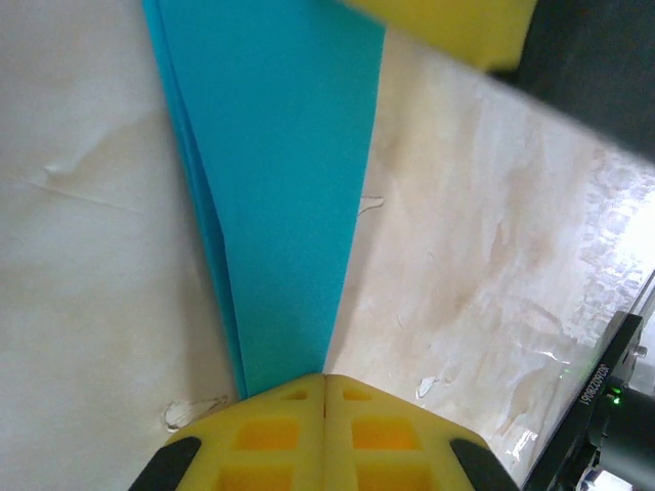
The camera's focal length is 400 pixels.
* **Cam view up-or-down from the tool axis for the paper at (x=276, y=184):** up
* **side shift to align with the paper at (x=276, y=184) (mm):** 9 left
